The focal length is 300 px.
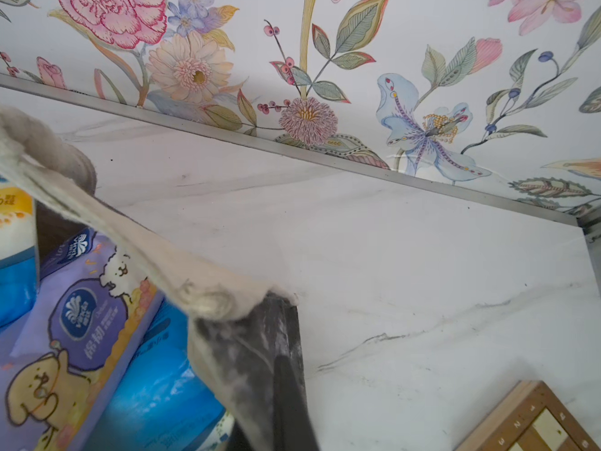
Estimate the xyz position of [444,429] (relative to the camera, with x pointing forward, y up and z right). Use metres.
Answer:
(0.367, -0.206, 0.154)

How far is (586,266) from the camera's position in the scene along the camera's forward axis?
1.572 feet

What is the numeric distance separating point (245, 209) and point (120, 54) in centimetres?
28.8

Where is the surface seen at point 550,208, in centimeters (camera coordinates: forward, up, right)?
(53.9, 3.0, 40.2)

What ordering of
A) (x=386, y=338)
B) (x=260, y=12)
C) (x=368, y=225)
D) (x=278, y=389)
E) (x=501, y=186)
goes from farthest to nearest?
1. (x=501, y=186)
2. (x=368, y=225)
3. (x=386, y=338)
4. (x=260, y=12)
5. (x=278, y=389)

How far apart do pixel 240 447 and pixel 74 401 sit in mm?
123

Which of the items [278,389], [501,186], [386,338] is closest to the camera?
[278,389]

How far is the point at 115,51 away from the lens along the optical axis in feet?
1.35

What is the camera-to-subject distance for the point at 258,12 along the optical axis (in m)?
0.34

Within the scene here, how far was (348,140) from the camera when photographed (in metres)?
0.49

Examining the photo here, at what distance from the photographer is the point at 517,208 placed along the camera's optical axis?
51.6 centimetres

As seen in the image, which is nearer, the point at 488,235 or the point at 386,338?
the point at 386,338

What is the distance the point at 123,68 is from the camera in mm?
431

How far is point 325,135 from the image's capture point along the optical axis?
49.1 cm

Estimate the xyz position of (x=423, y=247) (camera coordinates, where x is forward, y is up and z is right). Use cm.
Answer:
(45.1, -2.6, 17.0)

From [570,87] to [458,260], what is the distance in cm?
22.6

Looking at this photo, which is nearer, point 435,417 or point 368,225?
point 435,417

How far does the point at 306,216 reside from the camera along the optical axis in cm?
44.2

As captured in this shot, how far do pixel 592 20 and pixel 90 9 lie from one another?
1.876 feet

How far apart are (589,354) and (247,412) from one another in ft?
1.71

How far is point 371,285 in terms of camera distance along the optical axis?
41.8cm

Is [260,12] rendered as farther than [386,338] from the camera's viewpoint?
No

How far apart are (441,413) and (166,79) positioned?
54.8 cm
